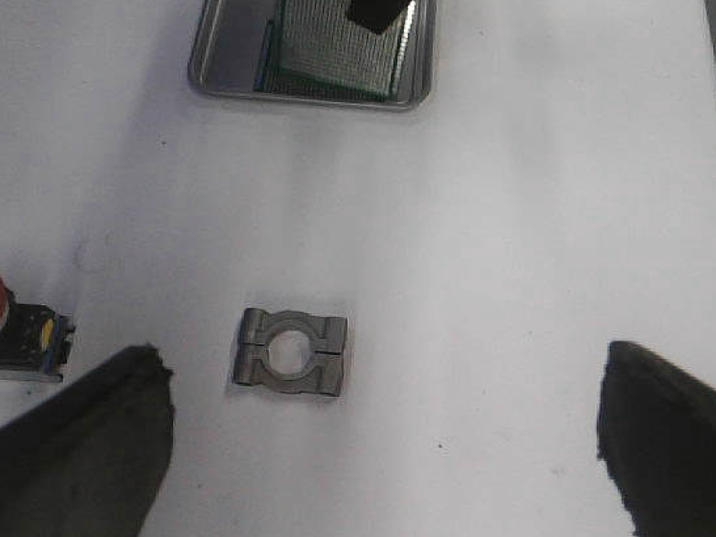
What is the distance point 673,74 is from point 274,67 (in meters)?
0.247

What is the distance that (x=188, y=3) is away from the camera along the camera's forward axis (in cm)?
41.5

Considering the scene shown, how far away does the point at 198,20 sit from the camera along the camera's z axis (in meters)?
0.409

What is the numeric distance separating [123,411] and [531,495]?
257mm

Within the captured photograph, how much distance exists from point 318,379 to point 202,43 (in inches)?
8.73

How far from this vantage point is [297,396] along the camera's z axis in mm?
321

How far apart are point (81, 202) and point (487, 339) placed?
233 mm

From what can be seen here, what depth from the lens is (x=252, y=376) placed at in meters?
0.315

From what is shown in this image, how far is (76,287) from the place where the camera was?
34.4 centimetres

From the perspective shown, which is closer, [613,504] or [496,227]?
[613,504]

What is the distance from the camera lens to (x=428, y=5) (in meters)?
0.411

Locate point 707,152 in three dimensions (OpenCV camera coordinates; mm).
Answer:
(205, -68, 371)

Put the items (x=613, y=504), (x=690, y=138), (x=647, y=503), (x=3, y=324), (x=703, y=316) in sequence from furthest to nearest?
(x=690, y=138)
(x=703, y=316)
(x=613, y=504)
(x=3, y=324)
(x=647, y=503)

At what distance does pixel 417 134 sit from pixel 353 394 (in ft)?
0.516

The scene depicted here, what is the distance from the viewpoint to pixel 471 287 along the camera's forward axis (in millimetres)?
341

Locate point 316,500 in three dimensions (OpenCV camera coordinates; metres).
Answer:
(-0.019, 0.107, 0.304)

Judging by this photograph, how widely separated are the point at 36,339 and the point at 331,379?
0.435ft

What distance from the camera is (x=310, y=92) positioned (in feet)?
1.263

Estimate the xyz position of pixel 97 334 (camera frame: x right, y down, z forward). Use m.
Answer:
(-0.132, 0.033, 0.334)

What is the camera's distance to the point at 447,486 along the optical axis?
12.02 inches

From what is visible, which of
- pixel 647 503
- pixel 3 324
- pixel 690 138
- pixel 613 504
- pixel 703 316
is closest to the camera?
pixel 647 503

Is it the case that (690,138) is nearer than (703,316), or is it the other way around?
(703,316)

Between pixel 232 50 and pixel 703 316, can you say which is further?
pixel 232 50
